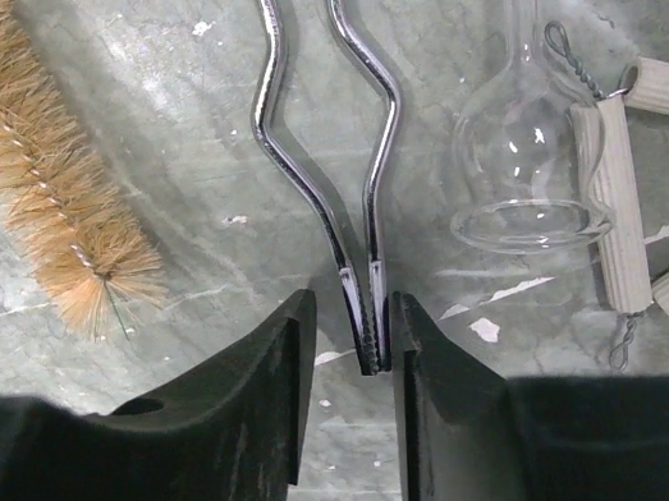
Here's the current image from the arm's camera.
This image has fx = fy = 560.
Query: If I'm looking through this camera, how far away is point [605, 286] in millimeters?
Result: Measured from the camera, point [605, 286] is 137 millimeters away.
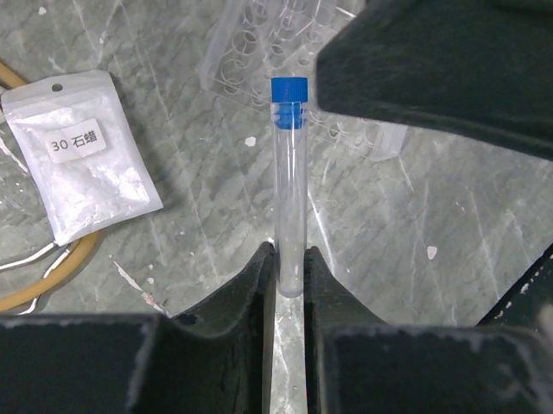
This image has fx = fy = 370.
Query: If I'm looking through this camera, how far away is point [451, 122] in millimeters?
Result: Measured from the camera, point [451, 122] is 67 millimeters away.
